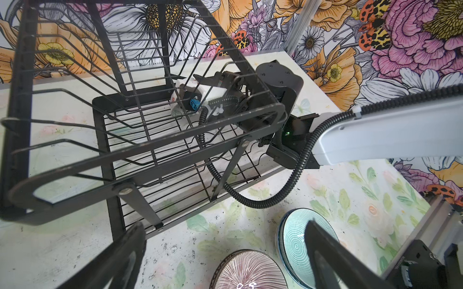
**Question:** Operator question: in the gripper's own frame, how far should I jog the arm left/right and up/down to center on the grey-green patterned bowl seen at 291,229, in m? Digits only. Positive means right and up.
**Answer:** [0.135, -0.209]

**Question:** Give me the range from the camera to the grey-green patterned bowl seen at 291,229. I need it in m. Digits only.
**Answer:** 0.325

